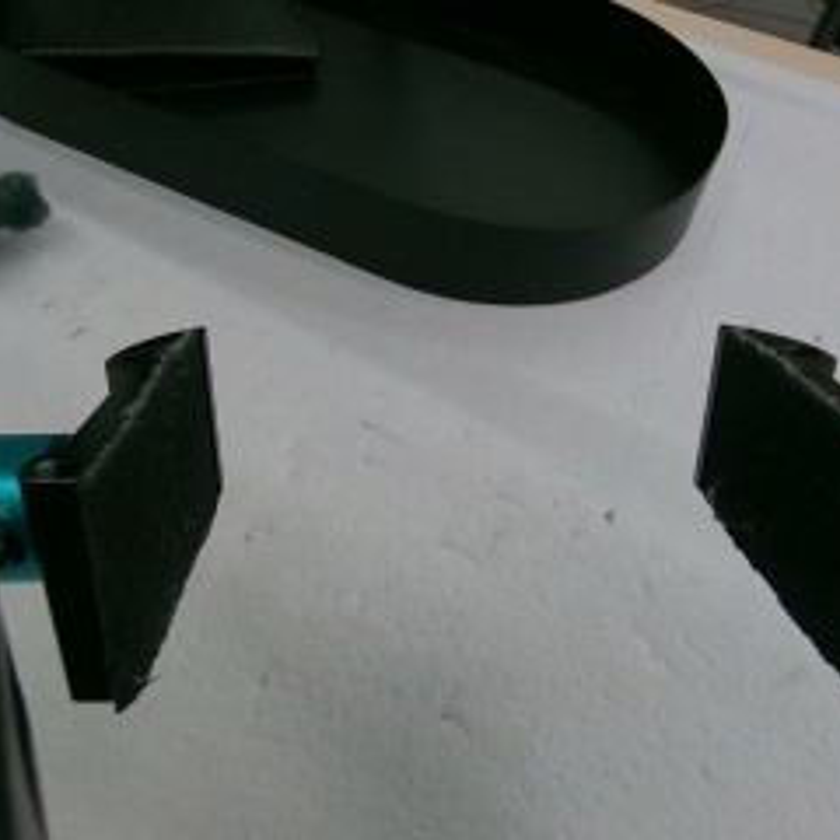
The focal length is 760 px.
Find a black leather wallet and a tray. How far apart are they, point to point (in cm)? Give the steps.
Black leather wallet: at (145, 43), depth: about 27.1 cm
Tray: at (484, 159), depth: about 27.2 cm
Gap across the image: about 12.8 cm
Depth gap = 27.2 - 27.1 = 0.1 cm
Distance = sqrt(gap across the image^2 + depth gap^2) = sqrt(12.8^2 + 0.1^2) = 12.8 cm
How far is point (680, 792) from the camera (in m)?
0.15
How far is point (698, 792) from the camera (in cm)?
14.9
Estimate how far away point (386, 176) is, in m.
0.26
